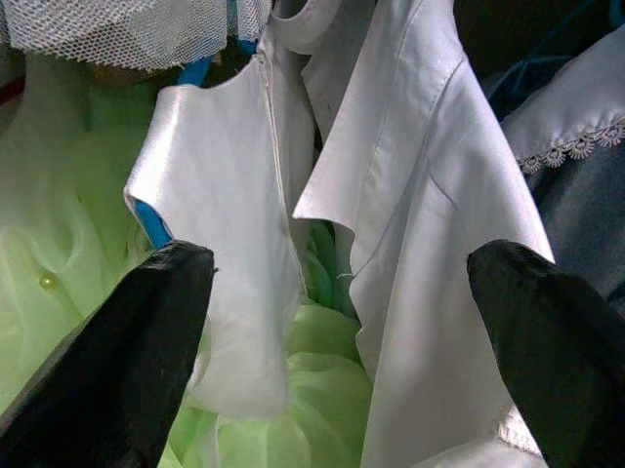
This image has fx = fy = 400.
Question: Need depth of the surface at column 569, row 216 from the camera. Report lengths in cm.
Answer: 21.1

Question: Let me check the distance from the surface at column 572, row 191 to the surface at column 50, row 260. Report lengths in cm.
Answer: 28.9

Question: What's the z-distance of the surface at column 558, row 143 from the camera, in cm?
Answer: 20.3

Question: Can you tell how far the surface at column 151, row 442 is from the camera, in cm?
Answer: 6.7

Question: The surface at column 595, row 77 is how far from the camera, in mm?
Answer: 198

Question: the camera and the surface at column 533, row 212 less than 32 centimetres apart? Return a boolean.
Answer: True

